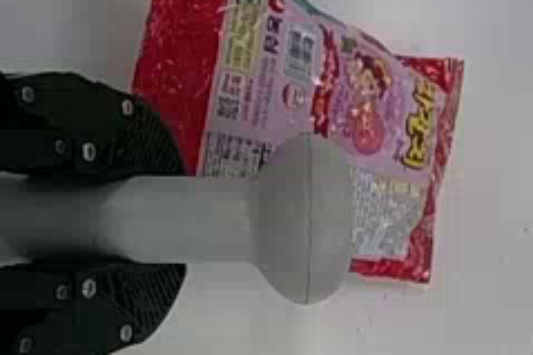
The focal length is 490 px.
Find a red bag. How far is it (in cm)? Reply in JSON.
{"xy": [259, 72], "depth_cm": 25.9}
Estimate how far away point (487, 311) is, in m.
0.45
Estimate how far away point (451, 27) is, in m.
0.42
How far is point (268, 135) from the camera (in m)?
0.27
